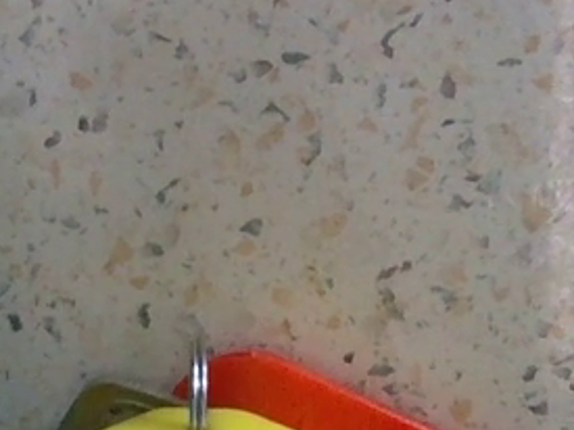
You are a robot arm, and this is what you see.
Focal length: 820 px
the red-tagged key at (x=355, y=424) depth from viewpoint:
102 mm
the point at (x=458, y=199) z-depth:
101 mm
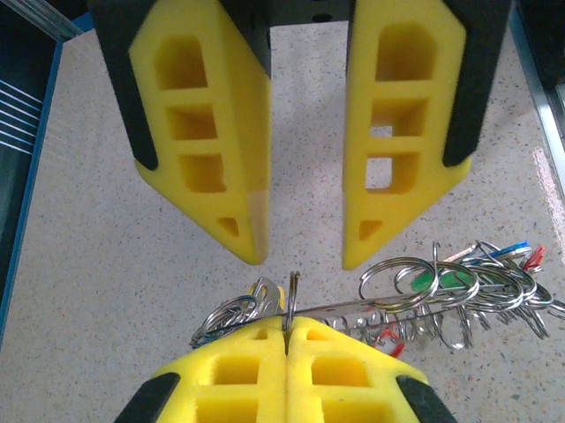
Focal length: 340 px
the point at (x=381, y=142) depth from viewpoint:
70 mm
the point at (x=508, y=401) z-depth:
254 mm
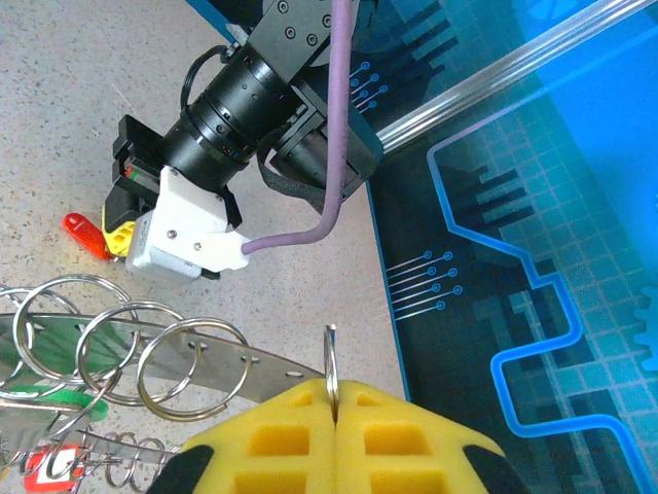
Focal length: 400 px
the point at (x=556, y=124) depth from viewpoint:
749 mm
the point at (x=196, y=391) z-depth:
364 mm
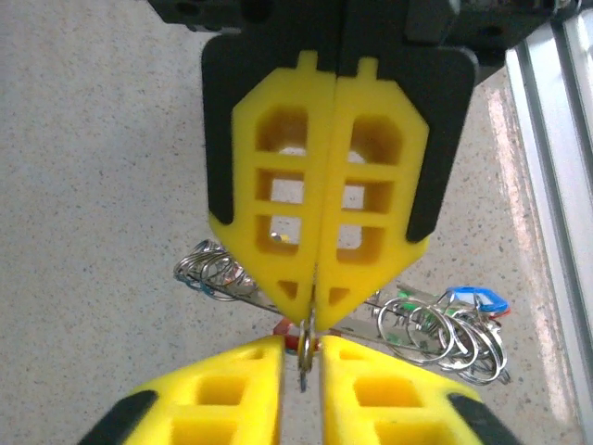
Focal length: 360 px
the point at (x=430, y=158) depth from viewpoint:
73 mm
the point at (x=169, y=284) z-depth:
369 mm
